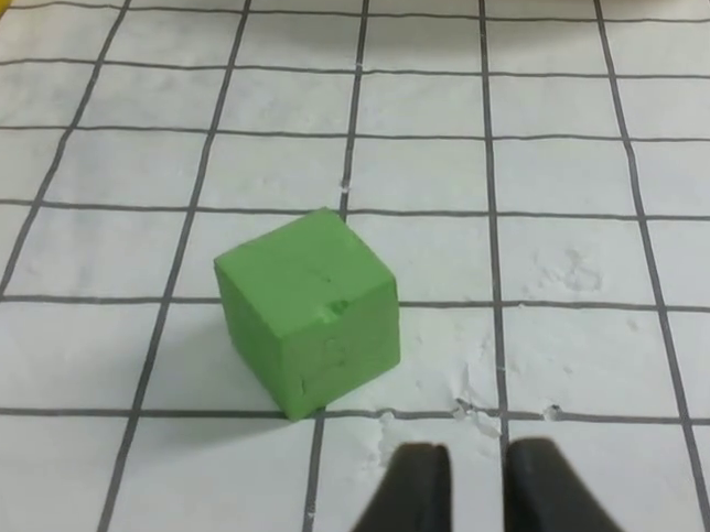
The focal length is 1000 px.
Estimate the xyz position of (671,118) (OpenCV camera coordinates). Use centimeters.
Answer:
(11.4, -5.3, 35.1)

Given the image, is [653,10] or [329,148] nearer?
[329,148]

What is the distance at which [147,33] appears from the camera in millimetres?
401

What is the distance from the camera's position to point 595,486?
244 millimetres

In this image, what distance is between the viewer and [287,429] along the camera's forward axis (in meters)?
0.261

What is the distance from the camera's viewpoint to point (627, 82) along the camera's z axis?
368 mm

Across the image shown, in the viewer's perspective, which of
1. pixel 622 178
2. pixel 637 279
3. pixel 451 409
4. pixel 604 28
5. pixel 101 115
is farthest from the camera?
pixel 604 28

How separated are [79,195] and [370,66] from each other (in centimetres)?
11.9

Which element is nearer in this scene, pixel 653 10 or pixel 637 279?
pixel 637 279

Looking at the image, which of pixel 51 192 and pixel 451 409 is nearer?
pixel 451 409

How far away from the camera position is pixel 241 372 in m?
0.275

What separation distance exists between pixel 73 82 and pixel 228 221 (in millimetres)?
101

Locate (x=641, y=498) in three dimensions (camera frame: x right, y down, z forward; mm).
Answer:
(70, 57, 241)

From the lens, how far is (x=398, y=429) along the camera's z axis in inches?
10.18

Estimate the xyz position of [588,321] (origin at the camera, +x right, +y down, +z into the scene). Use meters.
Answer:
(0.067, 0.016, 0.283)

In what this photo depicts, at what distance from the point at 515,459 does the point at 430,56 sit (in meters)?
0.295

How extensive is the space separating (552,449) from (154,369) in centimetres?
18.5

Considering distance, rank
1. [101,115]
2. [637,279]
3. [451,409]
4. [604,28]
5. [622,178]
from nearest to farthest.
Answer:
[451,409]
[637,279]
[622,178]
[101,115]
[604,28]

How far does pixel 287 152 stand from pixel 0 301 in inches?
4.06

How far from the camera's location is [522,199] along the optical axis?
0.322 meters

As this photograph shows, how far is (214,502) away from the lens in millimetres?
246

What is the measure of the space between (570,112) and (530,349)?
0.381 feet

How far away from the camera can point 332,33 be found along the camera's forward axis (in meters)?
0.398
